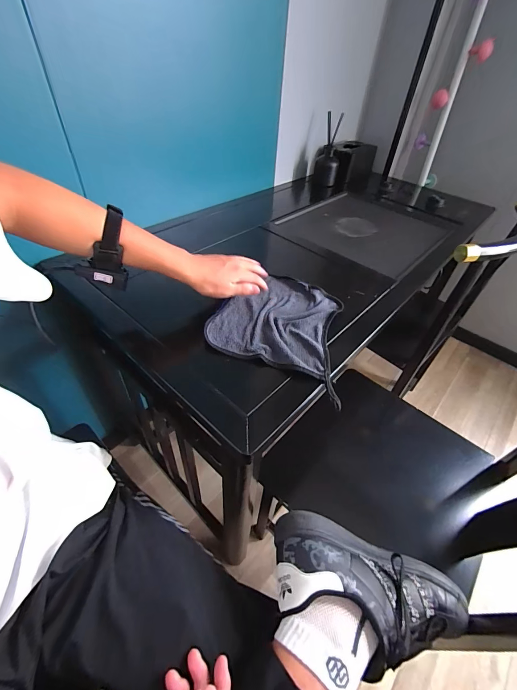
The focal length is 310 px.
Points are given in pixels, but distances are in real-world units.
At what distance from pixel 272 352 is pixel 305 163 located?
0.847 m

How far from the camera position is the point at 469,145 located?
1.408 metres

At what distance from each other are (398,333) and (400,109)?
0.860 metres

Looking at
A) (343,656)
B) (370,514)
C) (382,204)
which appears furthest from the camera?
(382,204)

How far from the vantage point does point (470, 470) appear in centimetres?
67.4

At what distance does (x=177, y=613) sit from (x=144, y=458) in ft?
2.437

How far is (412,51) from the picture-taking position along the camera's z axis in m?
0.986

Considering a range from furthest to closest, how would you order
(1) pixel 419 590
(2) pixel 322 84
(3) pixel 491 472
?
(2) pixel 322 84
(3) pixel 491 472
(1) pixel 419 590

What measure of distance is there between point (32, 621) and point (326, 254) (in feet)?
2.418

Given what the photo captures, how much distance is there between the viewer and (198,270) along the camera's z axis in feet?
1.561

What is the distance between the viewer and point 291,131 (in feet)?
4.214

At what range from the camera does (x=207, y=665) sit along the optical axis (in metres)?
0.317

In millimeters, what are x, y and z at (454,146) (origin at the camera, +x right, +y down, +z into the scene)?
(922, -938, 1429)

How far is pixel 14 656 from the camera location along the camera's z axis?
0.304 m

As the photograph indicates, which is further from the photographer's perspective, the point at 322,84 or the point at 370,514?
the point at 322,84

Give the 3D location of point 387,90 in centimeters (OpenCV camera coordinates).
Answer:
(46.5, -92.1, 109.3)

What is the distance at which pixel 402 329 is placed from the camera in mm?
1034

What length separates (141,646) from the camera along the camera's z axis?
0.319m

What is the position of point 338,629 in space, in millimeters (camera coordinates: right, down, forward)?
(82, 292, 326)

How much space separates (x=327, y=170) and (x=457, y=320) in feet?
2.092

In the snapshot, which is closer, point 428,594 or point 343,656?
point 343,656

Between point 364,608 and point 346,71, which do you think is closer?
point 364,608

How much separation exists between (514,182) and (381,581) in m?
1.785
